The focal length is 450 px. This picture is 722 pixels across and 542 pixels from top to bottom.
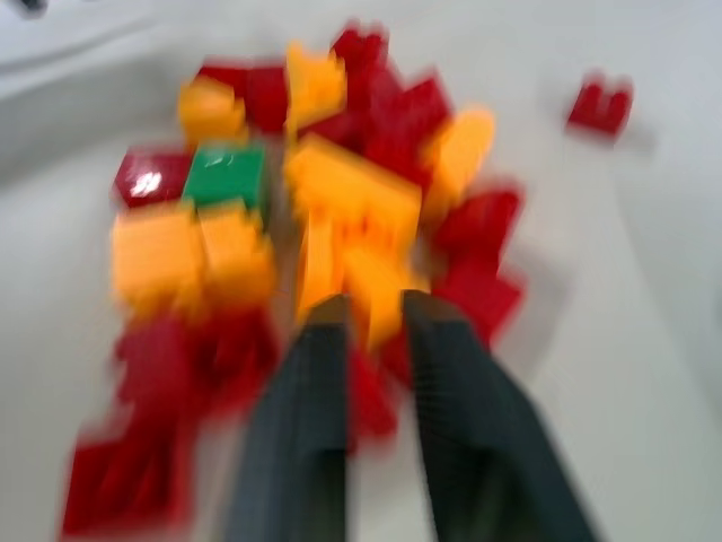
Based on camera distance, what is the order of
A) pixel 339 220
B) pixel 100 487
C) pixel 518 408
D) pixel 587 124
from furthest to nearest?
pixel 587 124 > pixel 339 220 > pixel 100 487 > pixel 518 408

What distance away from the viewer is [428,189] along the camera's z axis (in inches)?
7.59

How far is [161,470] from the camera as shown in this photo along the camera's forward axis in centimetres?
12.9

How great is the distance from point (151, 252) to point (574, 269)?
17.9 centimetres

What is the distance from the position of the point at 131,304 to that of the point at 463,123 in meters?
0.165

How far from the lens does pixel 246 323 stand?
15.9 cm

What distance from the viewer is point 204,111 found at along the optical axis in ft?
0.712

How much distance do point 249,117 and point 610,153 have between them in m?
0.201

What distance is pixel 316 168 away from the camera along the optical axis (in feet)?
0.593

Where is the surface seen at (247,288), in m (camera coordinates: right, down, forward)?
(-0.041, 0.007, 0.169)

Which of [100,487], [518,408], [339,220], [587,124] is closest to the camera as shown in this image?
[518,408]

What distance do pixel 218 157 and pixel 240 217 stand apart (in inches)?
1.61

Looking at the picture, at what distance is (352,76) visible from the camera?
0.762ft

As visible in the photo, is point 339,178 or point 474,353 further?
point 339,178

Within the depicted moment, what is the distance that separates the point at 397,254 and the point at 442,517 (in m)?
0.117

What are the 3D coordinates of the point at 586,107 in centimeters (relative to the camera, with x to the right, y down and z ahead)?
(12.9, -9.1, 24.6)

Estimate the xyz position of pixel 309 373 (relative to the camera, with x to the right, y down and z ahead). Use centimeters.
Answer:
(-0.7, 1.5, 6.7)

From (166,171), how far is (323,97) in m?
0.081

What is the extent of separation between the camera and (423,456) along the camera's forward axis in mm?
75

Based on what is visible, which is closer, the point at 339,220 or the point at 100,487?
the point at 100,487

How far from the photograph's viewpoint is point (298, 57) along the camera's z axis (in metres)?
0.224

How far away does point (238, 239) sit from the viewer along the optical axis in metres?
0.167
